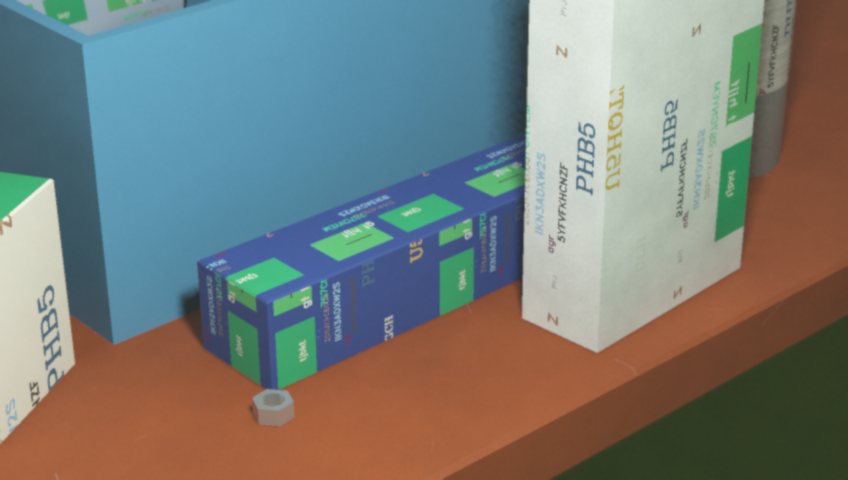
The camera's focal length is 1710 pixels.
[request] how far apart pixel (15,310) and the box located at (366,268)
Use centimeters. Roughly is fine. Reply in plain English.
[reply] Roughly 13 cm in a straight line.
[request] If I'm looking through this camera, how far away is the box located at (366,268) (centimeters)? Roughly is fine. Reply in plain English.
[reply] The depth is 62 cm.
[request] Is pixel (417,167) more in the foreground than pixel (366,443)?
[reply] No
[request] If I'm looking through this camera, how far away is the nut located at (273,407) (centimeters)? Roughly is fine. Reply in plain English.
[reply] It's about 59 cm away.
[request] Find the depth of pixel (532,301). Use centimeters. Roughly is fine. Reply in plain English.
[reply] Pixel (532,301) sits about 65 cm away.
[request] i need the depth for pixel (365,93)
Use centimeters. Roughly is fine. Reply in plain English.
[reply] Approximately 69 cm.
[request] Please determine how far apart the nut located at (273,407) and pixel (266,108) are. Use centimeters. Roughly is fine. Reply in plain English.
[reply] Roughly 12 cm in a straight line.
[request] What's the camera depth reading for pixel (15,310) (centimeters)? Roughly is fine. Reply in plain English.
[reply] Its depth is about 58 cm.
